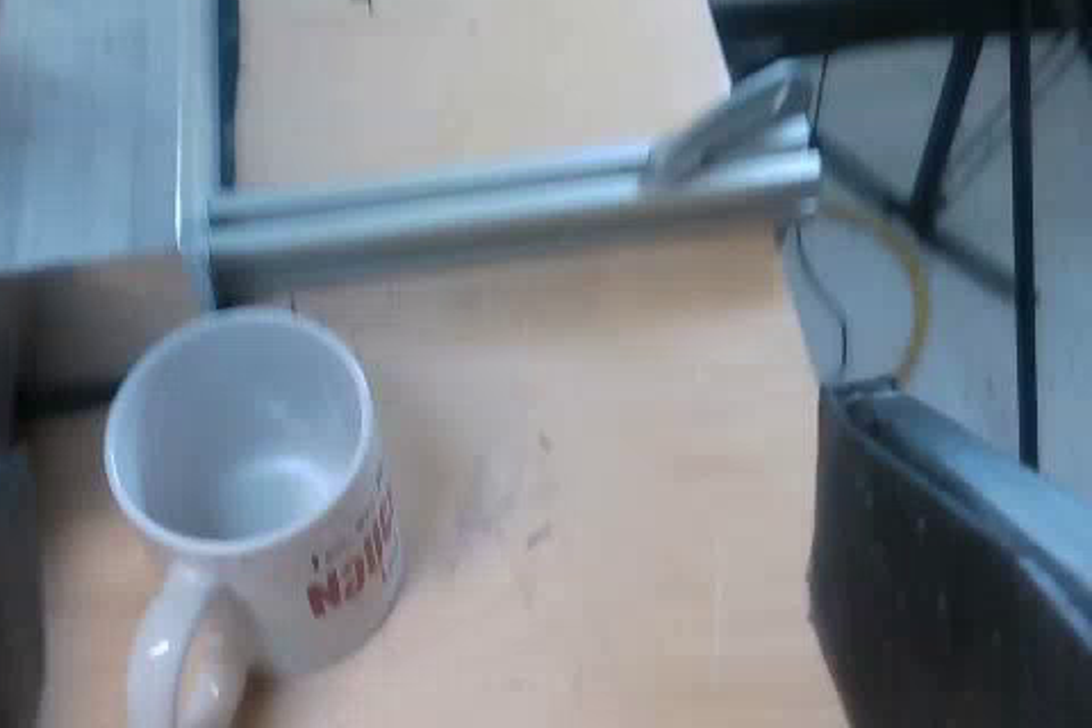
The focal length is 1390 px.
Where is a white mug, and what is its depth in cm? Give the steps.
Position in the image: (244, 453)
Opposite edges: (235, 309), (268, 671)
Size in pixels = √((268 - 235)² + (671 - 309)²) = 364 px
True size ≈ 12.1 cm
Distance = focal length × true size / size in pixels = 1390 × 12.1 / 364 = 46.2 cm
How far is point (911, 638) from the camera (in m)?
0.10
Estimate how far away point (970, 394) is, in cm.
135.1
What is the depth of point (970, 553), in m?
0.09
